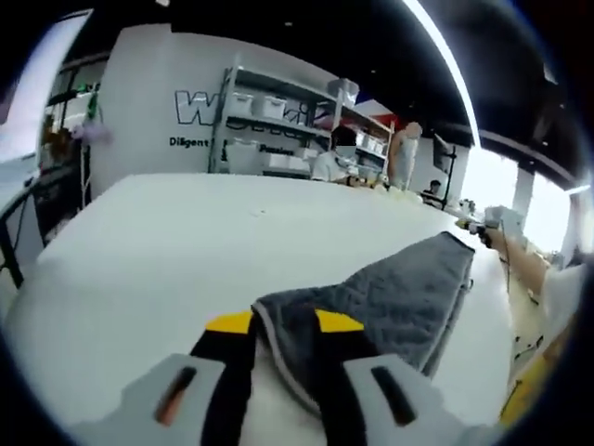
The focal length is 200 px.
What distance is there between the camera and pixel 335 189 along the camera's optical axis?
3.569 ft

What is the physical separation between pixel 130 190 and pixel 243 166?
1052 mm

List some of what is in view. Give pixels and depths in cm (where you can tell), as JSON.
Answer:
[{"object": "grey towel", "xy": [399, 293], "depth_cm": 21.3}, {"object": "white table", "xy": [167, 251], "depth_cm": 24.7}, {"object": "dark stand", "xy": [8, 256]}]

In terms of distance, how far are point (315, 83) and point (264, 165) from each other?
183.6cm

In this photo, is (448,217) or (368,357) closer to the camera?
(368,357)

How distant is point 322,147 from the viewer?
3145 mm

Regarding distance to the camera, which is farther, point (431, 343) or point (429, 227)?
point (429, 227)

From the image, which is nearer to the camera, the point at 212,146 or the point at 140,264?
the point at 140,264

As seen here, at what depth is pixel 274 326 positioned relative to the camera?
0.134 meters

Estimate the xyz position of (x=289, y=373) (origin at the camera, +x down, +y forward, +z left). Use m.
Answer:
(0.103, 0.104, 0.002)

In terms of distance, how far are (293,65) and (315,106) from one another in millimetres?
801

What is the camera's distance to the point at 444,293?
221 mm

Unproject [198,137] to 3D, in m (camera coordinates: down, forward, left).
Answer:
(-1.094, 2.142, 1.220)

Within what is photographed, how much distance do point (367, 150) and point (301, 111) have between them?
129.7cm

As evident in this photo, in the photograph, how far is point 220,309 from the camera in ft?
0.578

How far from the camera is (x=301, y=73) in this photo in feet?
8.074

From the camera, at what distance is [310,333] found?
0.141 metres

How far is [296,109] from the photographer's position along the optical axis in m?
2.690
